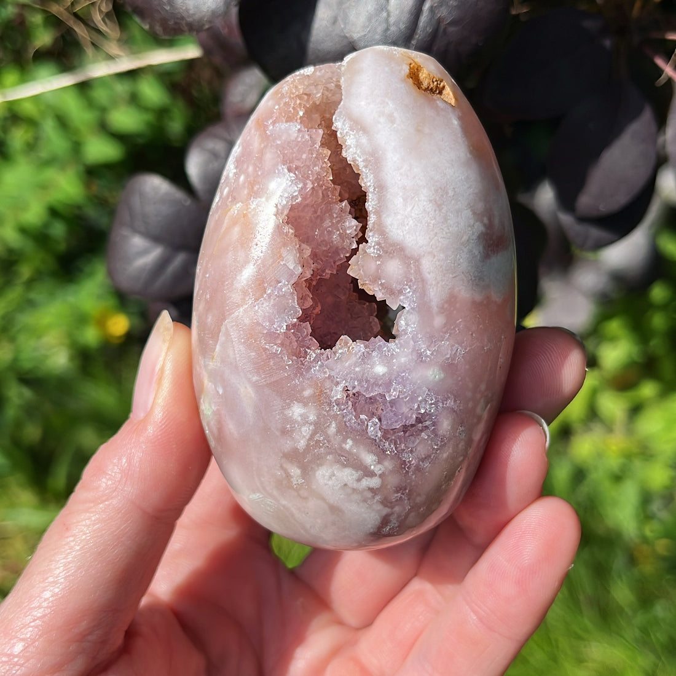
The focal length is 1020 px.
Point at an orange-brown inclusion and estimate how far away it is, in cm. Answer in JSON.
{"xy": [430, 82], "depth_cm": 17.7}
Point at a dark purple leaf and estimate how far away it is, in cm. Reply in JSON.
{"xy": [603, 151], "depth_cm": 19.6}
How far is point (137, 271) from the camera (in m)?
0.22
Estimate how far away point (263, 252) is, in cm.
17.5
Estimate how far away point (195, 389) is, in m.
0.19
